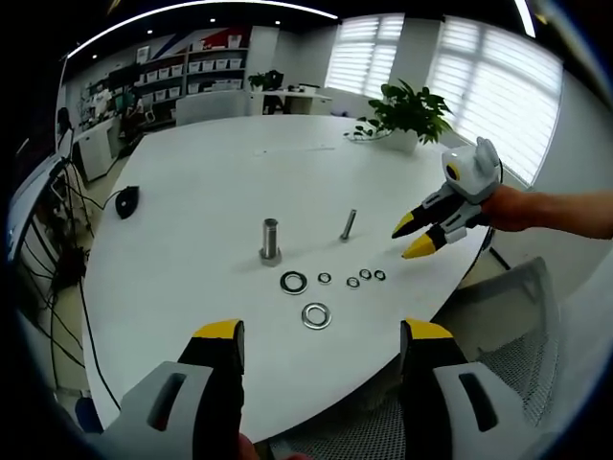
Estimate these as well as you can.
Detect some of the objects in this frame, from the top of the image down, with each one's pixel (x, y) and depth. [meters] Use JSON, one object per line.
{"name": "green potted plant", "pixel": [257, 80], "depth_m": 2.165}
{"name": "white desk", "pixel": [297, 103], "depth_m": 2.747}
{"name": "green potted plant", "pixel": [404, 117], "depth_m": 0.772}
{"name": "white desk", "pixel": [283, 225], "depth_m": 0.342}
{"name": "metal washer", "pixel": [322, 307], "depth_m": 0.245}

